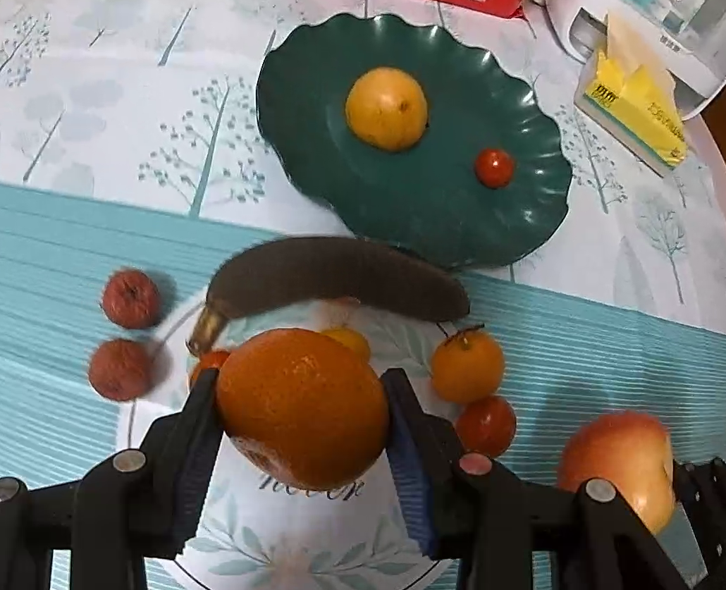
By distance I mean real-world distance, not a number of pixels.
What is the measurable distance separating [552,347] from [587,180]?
0.170m

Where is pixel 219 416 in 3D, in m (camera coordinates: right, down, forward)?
(-0.034, 0.030, 0.099)

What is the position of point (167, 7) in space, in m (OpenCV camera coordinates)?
(-0.171, -0.267, 0.306)

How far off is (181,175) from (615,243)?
34.0 cm

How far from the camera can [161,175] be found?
242 mm

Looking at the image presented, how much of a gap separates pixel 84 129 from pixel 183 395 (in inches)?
7.84

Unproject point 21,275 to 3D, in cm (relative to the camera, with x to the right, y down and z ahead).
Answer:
(-19.7, -0.9, 19.5)

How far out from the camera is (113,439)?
0.600 feet

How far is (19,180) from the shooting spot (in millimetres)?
213

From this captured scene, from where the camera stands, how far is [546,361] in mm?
263

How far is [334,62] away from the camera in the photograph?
30.3cm

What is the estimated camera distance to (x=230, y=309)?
20.8cm

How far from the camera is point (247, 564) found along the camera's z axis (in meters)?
0.179

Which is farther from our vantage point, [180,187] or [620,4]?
[620,4]

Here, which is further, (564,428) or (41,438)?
(564,428)

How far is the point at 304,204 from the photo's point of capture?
0.851 feet

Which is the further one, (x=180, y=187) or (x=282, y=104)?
(x=282, y=104)

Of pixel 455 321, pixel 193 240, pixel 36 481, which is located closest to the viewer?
pixel 36 481

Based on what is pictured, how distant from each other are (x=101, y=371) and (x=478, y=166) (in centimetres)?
26.3

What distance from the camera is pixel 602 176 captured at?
353 mm

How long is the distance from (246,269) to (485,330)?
146 mm

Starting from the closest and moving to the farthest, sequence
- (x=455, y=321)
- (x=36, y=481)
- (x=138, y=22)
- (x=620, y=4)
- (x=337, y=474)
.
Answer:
(x=337, y=474), (x=36, y=481), (x=455, y=321), (x=138, y=22), (x=620, y=4)

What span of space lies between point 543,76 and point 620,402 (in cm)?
33.0
